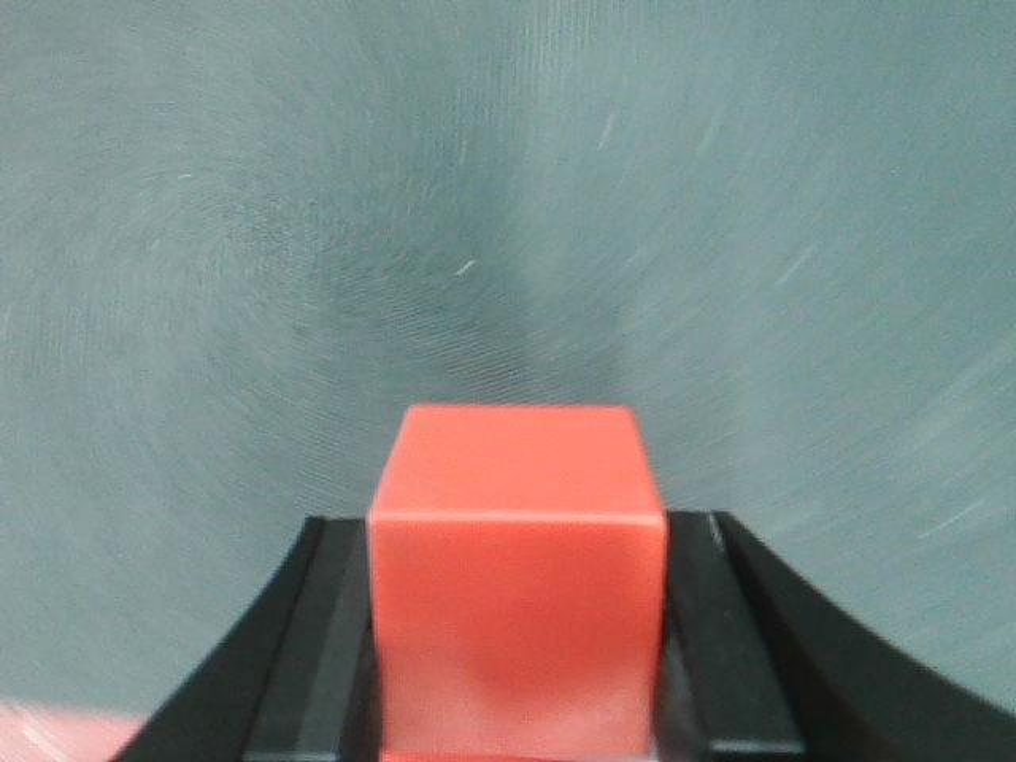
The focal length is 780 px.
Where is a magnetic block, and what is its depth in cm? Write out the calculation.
Pixel: (516, 523)
Endpoints: (371, 580), (662, 583)
Size in the image = √((662 − 371)² + (583 − 580)²) = 291 px
True size ≈ 3.5 cm
Distance = focal length × true size / size in the image = 780 × 3.5 / 291 = 9.4 cm
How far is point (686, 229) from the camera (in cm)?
22.9
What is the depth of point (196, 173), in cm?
24.7
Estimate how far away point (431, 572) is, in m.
0.095
